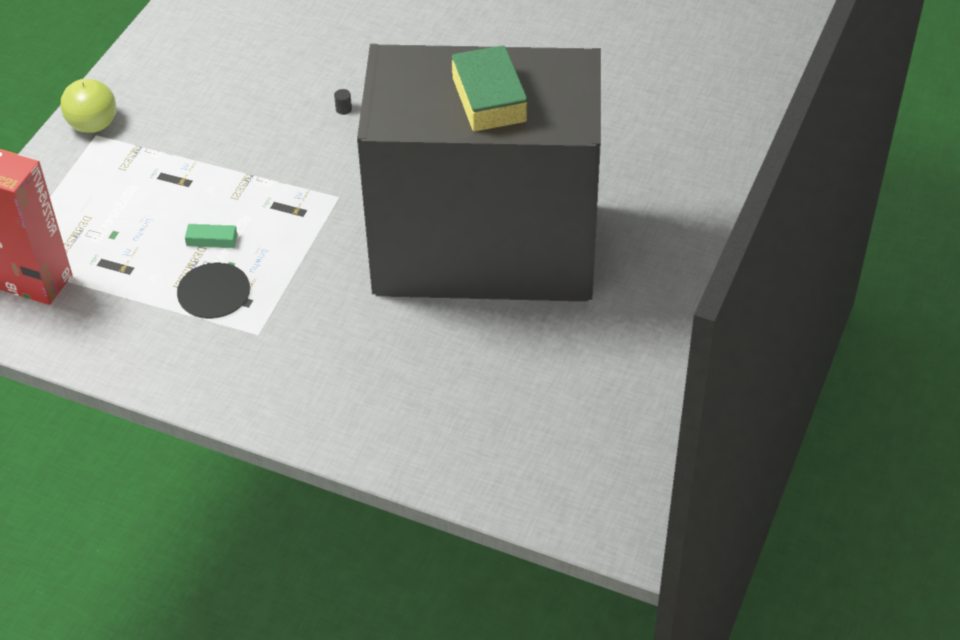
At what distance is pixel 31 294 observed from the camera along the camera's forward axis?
7.327 ft

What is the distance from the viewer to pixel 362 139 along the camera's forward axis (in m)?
2.028

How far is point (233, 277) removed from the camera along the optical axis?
2259 millimetres

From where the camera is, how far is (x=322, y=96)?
2498mm

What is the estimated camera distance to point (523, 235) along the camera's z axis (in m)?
2.138

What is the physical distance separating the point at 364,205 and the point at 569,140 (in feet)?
0.911

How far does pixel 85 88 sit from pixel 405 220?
22.96 inches

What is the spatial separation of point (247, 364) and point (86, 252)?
309mm

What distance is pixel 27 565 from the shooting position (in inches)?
114.92

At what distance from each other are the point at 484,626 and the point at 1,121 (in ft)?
5.353

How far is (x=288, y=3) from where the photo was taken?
2641 millimetres

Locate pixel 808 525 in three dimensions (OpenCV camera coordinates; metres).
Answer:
(0.573, 0.358, 2.949)

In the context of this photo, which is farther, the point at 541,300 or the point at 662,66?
the point at 662,66

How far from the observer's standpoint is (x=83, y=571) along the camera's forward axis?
290.9 cm

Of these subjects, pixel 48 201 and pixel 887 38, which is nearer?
pixel 48 201

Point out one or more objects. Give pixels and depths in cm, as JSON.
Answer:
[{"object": "block", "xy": [211, 235], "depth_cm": 229.1}, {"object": "sponge", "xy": [489, 88], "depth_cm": 202.8}]

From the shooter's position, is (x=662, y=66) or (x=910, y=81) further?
(x=910, y=81)

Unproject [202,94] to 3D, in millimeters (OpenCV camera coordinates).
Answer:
(-411, -334, 2505)
